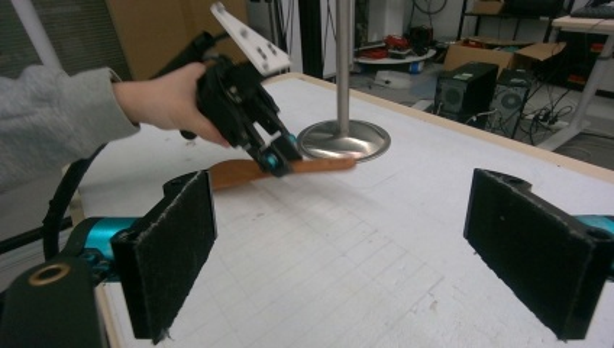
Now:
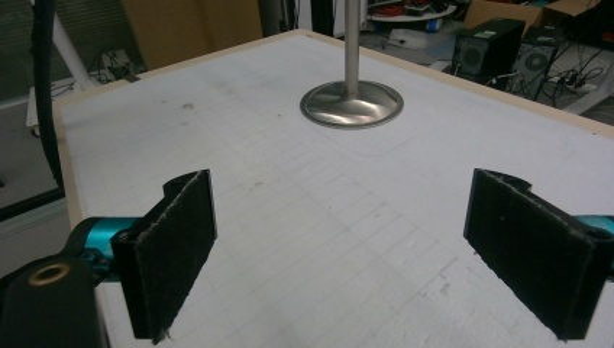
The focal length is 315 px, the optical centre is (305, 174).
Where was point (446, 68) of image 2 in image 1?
[429, 107]
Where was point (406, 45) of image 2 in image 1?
[391, 85]
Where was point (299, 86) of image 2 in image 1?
[294, 125]
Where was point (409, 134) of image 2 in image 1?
[396, 167]
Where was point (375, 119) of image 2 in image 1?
[366, 155]
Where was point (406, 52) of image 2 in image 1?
[391, 92]
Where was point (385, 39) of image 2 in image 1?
[372, 80]
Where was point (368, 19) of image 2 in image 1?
[355, 61]
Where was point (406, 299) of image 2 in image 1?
[399, 315]
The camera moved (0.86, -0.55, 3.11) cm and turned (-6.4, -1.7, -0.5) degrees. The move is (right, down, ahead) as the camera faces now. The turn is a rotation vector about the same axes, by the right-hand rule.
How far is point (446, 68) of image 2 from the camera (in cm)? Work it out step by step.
In image 1: (429, 107)
Lens distortion: small
With the camera's turn undone = (429, 107) rotated by (6.4, 1.7, 0.5) degrees = (445, 69)
Disparity in x = 445 - 446 = -1 px, too small to triangulate
Depth by eye ≈ 176.6 cm
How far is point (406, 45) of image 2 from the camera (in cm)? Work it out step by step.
In image 1: (391, 85)
Lens distortion: small
With the camera's turn undone = (391, 85) rotated by (6.4, 1.7, 0.5) degrees = (406, 45)
Disparity in x = 406 - 406 = 0 px, too small to triangulate
Depth by eye ≈ 259.8 cm
